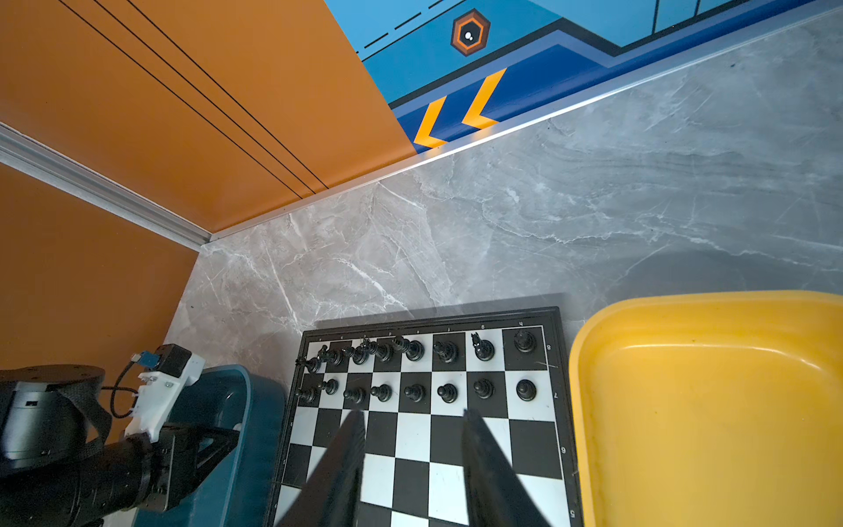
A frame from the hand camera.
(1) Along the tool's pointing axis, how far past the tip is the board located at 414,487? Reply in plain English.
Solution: About 3.3 inches.
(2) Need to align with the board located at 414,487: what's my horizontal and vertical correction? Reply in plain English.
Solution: 0.2 inches to the right and 7.8 inches down.
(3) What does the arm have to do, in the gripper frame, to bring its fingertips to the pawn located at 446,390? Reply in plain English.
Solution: Measured from the fingertips in the gripper's own frame, the pawn located at 446,390 lies 1.3 inches to the right, 5.1 inches down and 4.8 inches forward.
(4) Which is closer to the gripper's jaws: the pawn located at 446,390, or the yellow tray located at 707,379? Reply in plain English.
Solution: The pawn is the nearer one.
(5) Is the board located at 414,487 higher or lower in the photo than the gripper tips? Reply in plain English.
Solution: The board located at 414,487 is lower in the photo.
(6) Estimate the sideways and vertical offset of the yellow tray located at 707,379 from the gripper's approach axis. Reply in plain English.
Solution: It's 8.4 inches to the right and 3.2 inches down in the gripper's frame.
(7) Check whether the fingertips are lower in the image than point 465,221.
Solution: Yes.
